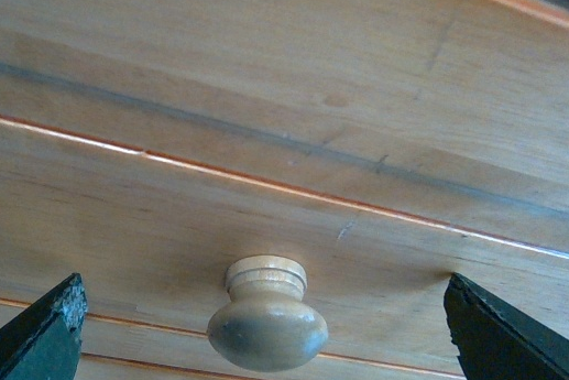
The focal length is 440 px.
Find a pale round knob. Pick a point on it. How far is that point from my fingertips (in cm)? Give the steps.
Where the fingertips would meet: at (256, 283), depth ≈ 10.0 cm
Pale round knob: at (266, 318), depth ≈ 8.5 cm
Ahead = object depth - fingertip depth = 8.5 - 10.0 = -1.5 cm
Right of the fingertips ≈ 0.1 cm
Down from the fingertips ≈ 0.3 cm
Distance = √(ahead² + right² + down²) = √((-1.5)² + 0.1² + 0.3²) = 1.5 cm
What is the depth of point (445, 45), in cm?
5.8
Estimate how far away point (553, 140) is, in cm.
6.8
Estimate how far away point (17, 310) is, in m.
0.125
